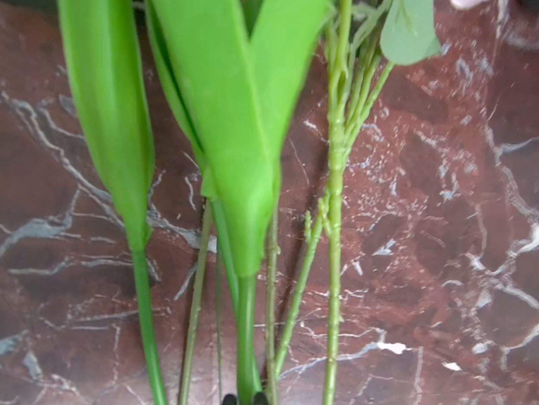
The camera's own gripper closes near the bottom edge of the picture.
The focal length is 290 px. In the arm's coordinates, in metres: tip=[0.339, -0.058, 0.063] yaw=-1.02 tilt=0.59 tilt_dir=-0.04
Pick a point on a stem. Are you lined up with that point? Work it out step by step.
Stem: at (140, 263)
Spot straight below the gripper: (244, 404)
Offset right in the picture ~ -0.032 m
Offset up in the picture ~ 0.043 m
Picture right, in the arm's axes = (cos(yaw), sin(yaw)) = (cos(-1.02), sin(-1.02)) = (0.523, -0.852)
Picture up, in the arm's axes = (-sin(yaw), cos(yaw)) = (0.852, 0.523)
Move = offset right * picture right + offset up * picture up = -0.032 * (0.523, -0.852) + 0.043 * (0.852, 0.523) = (0.020, 0.050) m
Goal = tip + move = (0.339, -0.058) + (0.020, 0.050) = (0.359, -0.008) m
Length of the move = sqrt(0.020**2 + 0.050**2) = 0.054 m
Lined up (within 0.02 m)? 0.054 >= 0.02, so no
